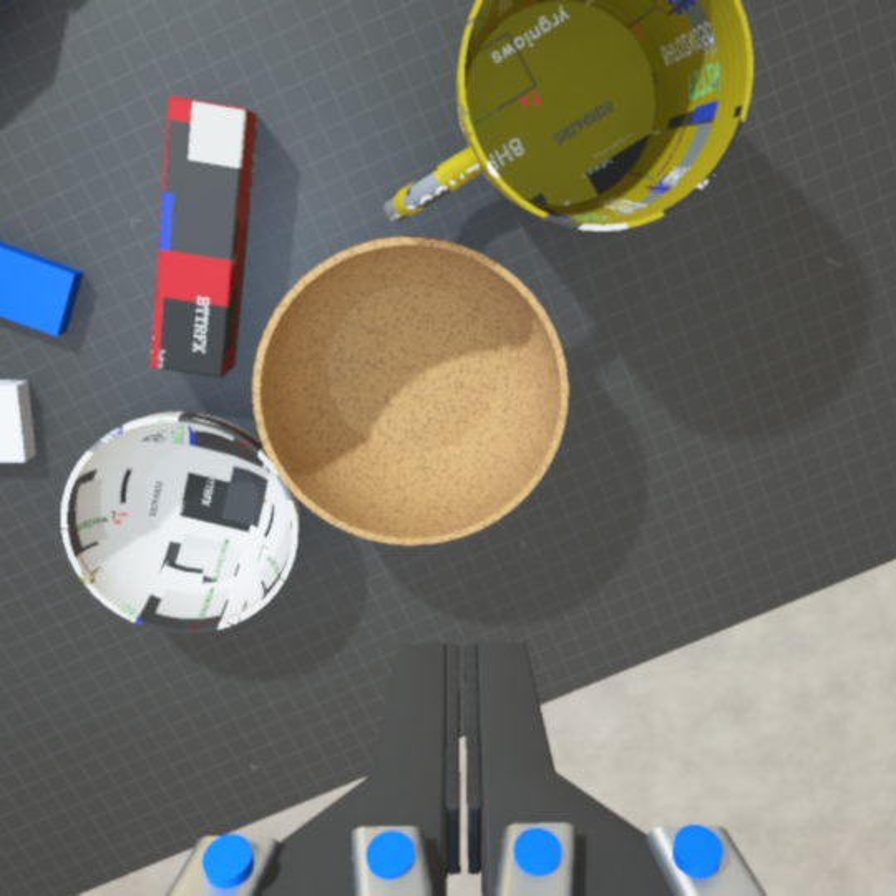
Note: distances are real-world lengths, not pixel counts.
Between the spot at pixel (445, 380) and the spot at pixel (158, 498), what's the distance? 14.9 centimetres
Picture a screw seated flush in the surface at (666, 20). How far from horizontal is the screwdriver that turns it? 3°
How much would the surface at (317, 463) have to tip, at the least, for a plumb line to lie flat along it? 20°
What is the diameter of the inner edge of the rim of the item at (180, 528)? 9.7 centimetres
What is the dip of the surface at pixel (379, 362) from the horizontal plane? 0°
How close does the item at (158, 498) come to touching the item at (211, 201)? 1.7 centimetres
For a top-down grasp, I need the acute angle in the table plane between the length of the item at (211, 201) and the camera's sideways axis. 81°
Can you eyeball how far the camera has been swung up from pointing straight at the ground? 16°
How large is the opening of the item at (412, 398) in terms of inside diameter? 12.2 centimetres
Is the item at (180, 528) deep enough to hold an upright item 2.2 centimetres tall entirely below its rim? yep
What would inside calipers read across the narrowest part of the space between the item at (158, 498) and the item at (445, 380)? 0.6 centimetres
